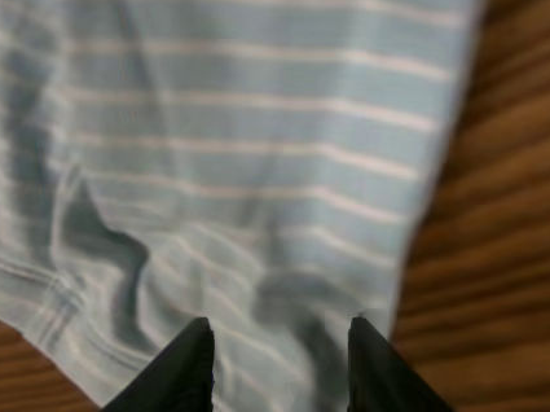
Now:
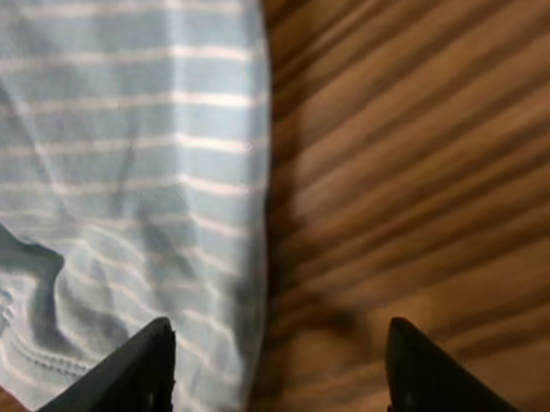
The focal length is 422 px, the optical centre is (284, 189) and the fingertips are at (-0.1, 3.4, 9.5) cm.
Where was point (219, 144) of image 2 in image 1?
[378, 164]
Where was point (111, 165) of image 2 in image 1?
[248, 169]
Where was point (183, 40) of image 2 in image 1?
[366, 45]
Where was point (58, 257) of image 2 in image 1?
[143, 248]
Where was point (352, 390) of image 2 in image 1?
out of view
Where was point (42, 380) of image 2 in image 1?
[116, 376]
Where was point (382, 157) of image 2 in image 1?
[546, 199]
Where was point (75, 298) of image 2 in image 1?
[164, 296]
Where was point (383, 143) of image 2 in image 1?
out of view
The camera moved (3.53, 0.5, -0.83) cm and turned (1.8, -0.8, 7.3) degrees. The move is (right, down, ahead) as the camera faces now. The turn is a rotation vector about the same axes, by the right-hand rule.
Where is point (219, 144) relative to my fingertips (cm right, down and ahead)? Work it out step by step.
Same point in image 1: (378, 164)
Lens distortion: small
Without the rotation = (378, 164) rotated by (-1.8, 0.8, -7.3) degrees = (381, 165)
Parallax in x = 381 − 219 = 162 px
Pixels from centre = 381 − 284 = 97 px
Depth = (focal length × move right − pixels from centre × move ahead) ÷ parallax = (422 × 3.53 − 97 × (-0.83)) ÷ 162 = (1489.66 − (-80.51)) ÷ 162 = 1570.17 ÷ 162 = 9.7 cm
Right of the camera = (x − centre x) × depth ÷ focal length = (219 − 284) × 9.7 ÷ 422 = -1.5 cm
Down from the camera = (y − centre y) × depth ÷ focal length = (144 − 189) × 9.7 ÷ 422 = -1.0 cm
From the fingertips = (right, down, depth) − fingertips = (-1.5, -1.0, 9.7) − (-0.1, 3.4, 9.5) = (-1.4, -4.4, 0.2) cm
Is that point where the fingertips would close? no
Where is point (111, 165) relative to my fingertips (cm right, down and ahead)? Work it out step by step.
Same point in image 1: (248, 169)
Lens distortion: small
Without the rotation = (248, 169) rotated by (-1.8, 0.8, -7.3) degrees = (253, 187)
Parallax in x = 253 − 111 = 142 px
Pixels from centre = 253 − 284 = -31 px
Depth = (focal length × move right − pixels from centre × move ahead) ÷ parallax = (422 × 3.53 − (-31) × (-0.83)) ÷ 142 = (1489.66 − 25.73) ÷ 142 = 1463.93 ÷ 142 = 10.3 cm
Right of the camera = (x − centre x) × depth ÷ focal length = (111 − 284) × 10.3 ÷ 422 = -4.2 cm
Down from the camera = (y − centre y) × depth ÷ focal length = (165 − 189) × 10.3 ÷ 422 = -0.6 cm
From the fingertips = (right, down, depth) − fingertips = (-4.2, -0.6, 10.3) − (-0.1, 3.4, 9.5) = (-4.1, -4.0, 0.8) cm
Is that point where the fingertips would close? no
